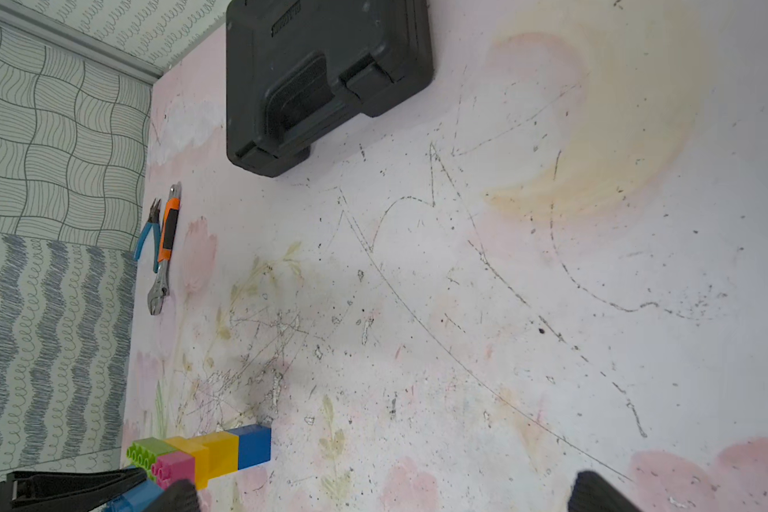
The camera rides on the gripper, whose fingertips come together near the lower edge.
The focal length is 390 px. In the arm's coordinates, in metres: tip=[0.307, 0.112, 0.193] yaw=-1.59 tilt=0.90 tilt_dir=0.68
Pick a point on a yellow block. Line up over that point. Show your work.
Yellow block: at (203, 453)
Where the gripper would land: (573, 414)
Gap right in the picture ~ -0.295 m
Gap up in the picture ~ -0.053 m
Picture right, in the arm's axes = (cos(yaw), sin(yaw)) = (cos(-1.59), sin(-1.59)) = (-0.019, -1.000)
Picture up, in the arm's axes = (-sin(yaw), cos(yaw)) = (1.000, -0.019)
Move = gap right * picture right + gap up * picture up = -0.295 * (-0.019, -1.000) + (-0.053) * (1.000, -0.019) = (-0.047, 0.296) m
Goal = tip + move = (0.307, 0.112) + (-0.047, 0.296) = (0.260, 0.408) m
Distance to move = sqrt((-0.047)**2 + 0.296**2) = 0.300 m
Lined up before the move (within 0.02 m)? 0.300 >= 0.02, so no
